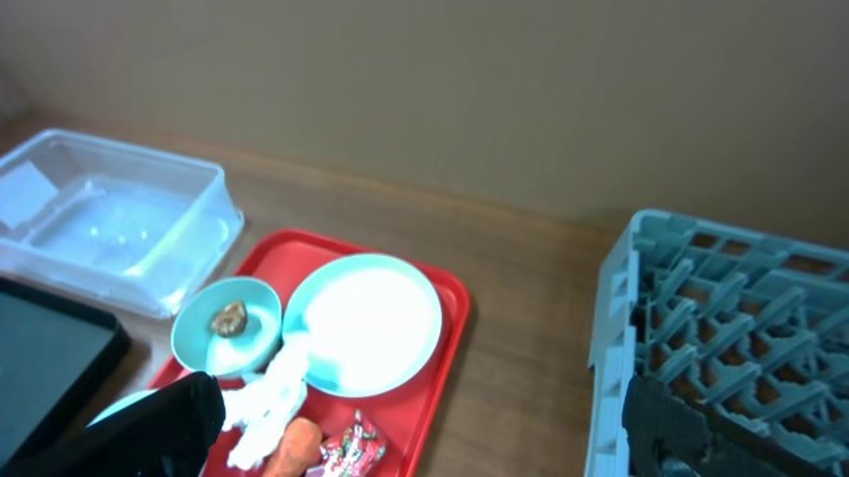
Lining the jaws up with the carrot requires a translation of 0.117 meters to the left and 0.280 meters down.
